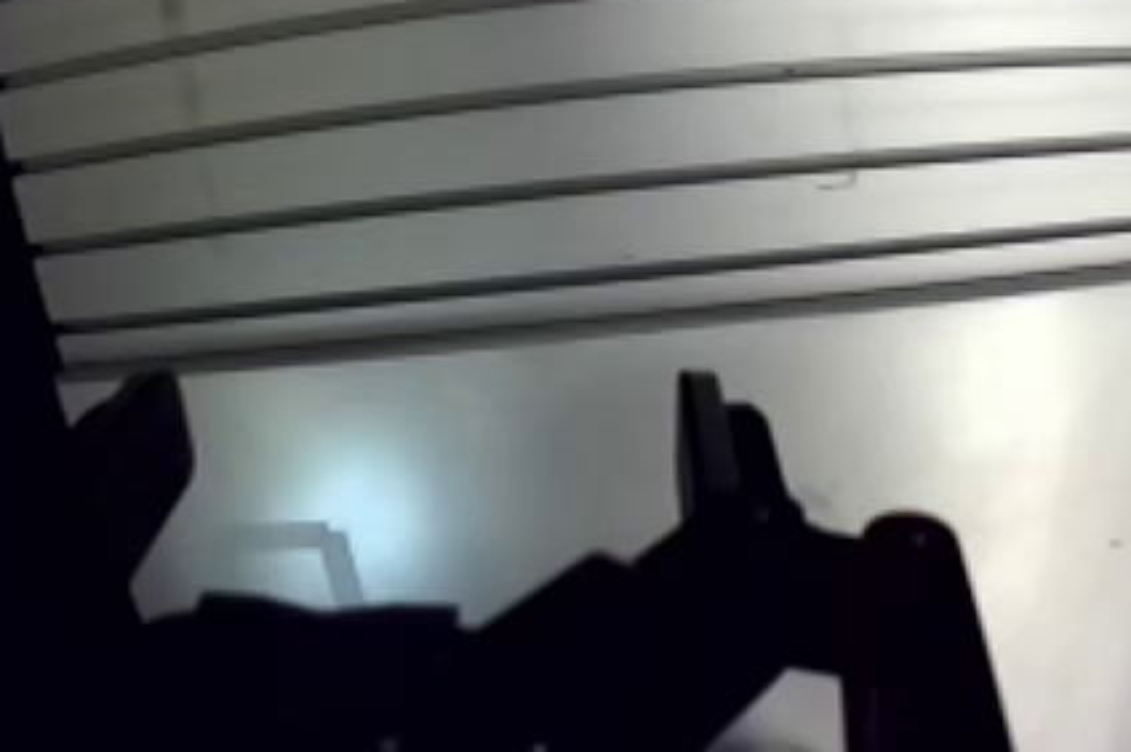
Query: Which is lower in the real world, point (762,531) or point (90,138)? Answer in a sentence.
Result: Point (90,138) is lower.
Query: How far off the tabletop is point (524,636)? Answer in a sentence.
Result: It's 43cm up.
